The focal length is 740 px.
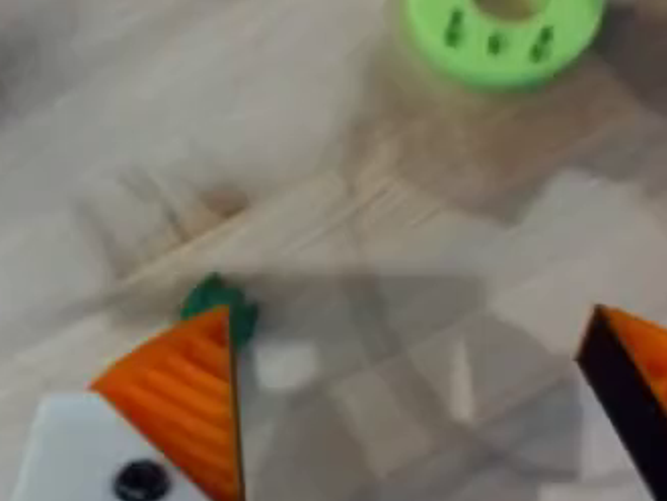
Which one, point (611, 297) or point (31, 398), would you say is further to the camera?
point (611, 297)

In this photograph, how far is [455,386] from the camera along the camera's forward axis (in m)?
0.339

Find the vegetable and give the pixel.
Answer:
[217,305]

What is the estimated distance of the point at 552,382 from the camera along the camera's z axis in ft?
1.126

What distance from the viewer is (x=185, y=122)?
1.136ft

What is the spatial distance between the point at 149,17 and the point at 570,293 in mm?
234

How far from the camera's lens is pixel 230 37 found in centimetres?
35.5

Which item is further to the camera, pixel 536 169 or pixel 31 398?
pixel 536 169

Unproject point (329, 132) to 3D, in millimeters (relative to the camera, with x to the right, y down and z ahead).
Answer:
(-3, -54, 351)

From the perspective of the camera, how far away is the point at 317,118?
35.2 centimetres

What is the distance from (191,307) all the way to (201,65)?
11.6 centimetres

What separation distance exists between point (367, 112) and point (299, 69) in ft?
0.125

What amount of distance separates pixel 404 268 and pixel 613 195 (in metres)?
0.101

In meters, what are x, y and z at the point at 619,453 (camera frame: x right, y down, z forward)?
(0.126, 0.091, 0.341)

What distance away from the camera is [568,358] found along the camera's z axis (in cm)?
34.5

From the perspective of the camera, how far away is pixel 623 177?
0.360 m

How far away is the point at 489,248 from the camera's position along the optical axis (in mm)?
349
